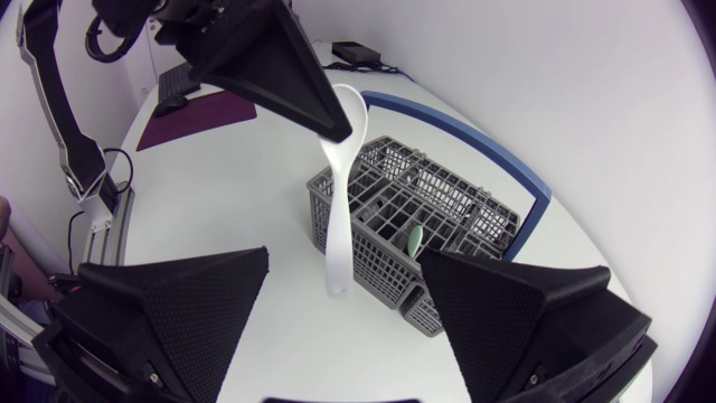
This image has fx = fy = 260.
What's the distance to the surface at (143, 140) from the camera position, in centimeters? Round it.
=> approximately 52 centimeters
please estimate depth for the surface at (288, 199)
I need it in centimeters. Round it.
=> approximately 41 centimeters
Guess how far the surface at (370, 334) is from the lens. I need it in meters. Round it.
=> approximately 0.27 meters
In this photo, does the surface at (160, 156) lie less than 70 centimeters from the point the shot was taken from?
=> yes
